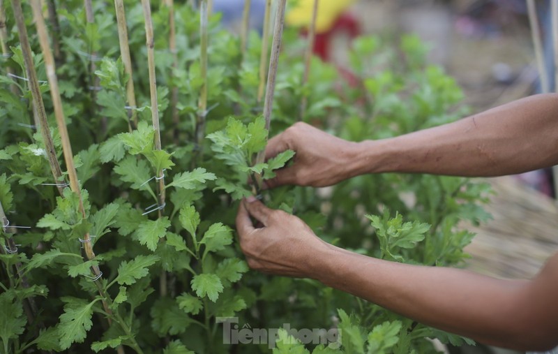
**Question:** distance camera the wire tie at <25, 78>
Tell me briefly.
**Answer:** The camera sees the wire tie at <25, 78> at a depth of 105.3 cm.

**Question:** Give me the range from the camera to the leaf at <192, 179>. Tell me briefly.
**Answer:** The depth of the leaf at <192, 179> is 101.8 cm.

